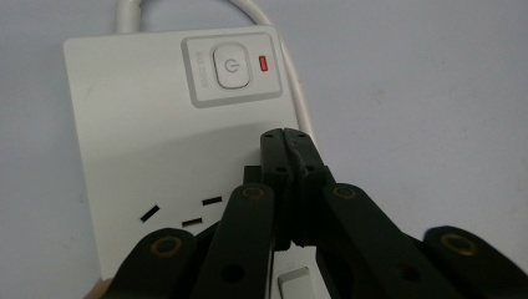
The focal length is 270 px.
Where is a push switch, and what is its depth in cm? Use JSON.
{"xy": [229, 56], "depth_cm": 11.1}
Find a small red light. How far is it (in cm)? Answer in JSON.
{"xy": [263, 60], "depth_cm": 11.5}
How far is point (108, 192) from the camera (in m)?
0.10
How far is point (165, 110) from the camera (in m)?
0.10
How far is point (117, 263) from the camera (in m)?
0.10
